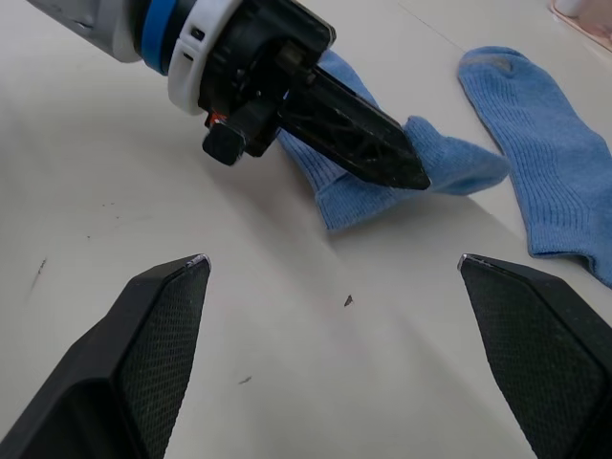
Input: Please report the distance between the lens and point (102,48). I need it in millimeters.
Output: around 153 mm
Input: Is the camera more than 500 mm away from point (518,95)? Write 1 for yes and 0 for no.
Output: 0
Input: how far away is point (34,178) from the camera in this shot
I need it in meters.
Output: around 0.21 m
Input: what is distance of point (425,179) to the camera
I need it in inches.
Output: around 7 in
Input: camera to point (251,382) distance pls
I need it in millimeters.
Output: around 158 mm
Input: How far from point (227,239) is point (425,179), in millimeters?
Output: around 102 mm
